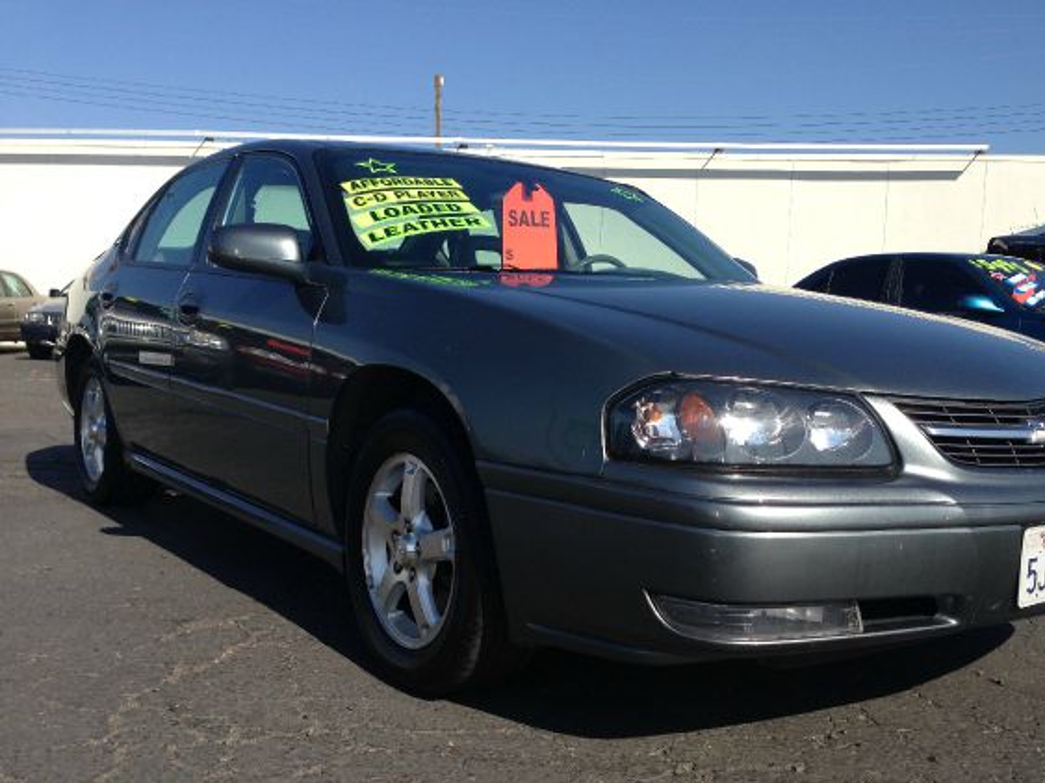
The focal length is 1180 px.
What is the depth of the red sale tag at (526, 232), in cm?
389.1
